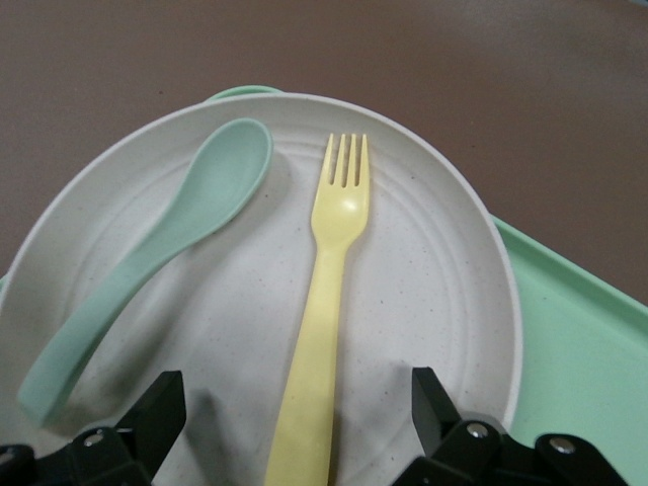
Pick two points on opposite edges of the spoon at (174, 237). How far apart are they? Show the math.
Physical span ≈ 13.9 cm
Edges: (33, 420), (262, 125)
Span in pixels = sqrt((262 - 33)^2 + (420 - 125)^2) = 373 px
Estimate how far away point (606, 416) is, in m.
0.14
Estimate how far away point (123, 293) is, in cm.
15.0
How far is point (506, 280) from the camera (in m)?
0.14
